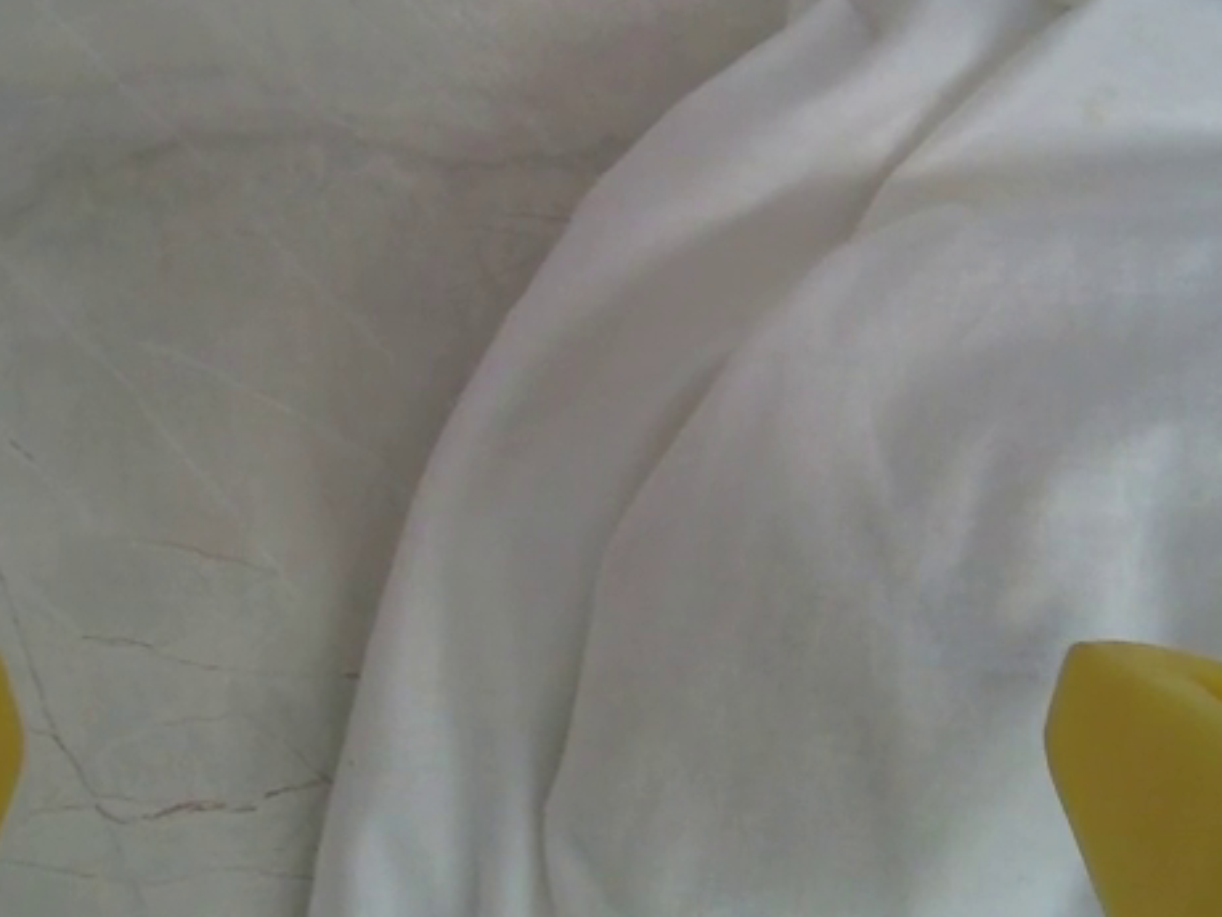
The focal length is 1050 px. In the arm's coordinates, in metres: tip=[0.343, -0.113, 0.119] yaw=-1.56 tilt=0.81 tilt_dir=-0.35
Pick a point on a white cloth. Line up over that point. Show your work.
White cloth: at (952, 356)
Going straight down, the gripper lands at: (344, 666)
Gap right in the picture: about 0.077 m
Gap up in the picture: about 0.044 m
Picture right, in the arm's axes = (cos(yaw), sin(yaw)) = (cos(-1.56), sin(-1.56)) = (0.011, -1.000)
Picture up, in the arm's axes = (-sin(yaw), cos(yaw)) = (1.000, 0.011)
Move = gap right * picture right + gap up * picture up = 0.077 * (0.011, -1.000) + 0.044 * (1.000, 0.011) = (0.045, -0.077) m
Target = tip + move = (0.343, -0.113) + (0.045, -0.077) = (0.388, -0.190) m
Distance to move = sqrt(0.045^2 + (-0.077)^2) = 0.089 m
Lined up before the move (within 0.02 m)? 0.089 >= 0.02, so no
